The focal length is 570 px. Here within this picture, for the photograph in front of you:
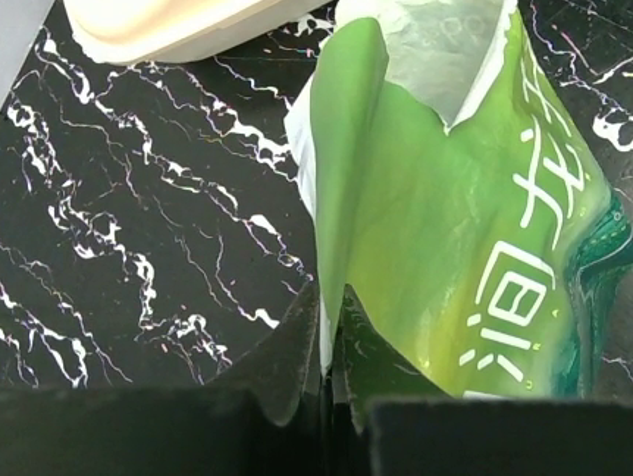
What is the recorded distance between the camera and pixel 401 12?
172 mm

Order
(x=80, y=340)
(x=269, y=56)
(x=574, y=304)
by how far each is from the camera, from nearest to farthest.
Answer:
(x=574, y=304)
(x=269, y=56)
(x=80, y=340)

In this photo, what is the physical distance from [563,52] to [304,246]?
0.726 ft

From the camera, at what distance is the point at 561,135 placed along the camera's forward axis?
203 mm

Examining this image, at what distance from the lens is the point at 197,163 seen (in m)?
0.482

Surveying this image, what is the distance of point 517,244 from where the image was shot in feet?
0.607

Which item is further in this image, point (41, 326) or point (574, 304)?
point (41, 326)

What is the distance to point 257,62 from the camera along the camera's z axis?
0.459m

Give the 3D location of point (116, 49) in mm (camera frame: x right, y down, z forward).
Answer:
(-145, -137, 414)

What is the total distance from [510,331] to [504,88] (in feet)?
0.260

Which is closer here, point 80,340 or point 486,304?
point 486,304

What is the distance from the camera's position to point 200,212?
1.570 ft

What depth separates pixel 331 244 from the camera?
0.118 metres

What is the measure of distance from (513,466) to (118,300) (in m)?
0.520

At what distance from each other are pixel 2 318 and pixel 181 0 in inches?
15.42

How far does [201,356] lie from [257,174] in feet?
0.507

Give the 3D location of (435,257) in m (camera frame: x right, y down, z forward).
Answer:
(0.034, 0.006, 0.165)

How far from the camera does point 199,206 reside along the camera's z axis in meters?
0.479

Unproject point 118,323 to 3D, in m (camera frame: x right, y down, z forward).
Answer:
(-0.175, 0.076, 0.513)

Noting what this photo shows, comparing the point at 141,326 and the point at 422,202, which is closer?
the point at 422,202

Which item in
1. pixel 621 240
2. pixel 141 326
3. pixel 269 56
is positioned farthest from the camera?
pixel 141 326

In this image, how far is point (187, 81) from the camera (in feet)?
1.612

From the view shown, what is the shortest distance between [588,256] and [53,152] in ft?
1.653
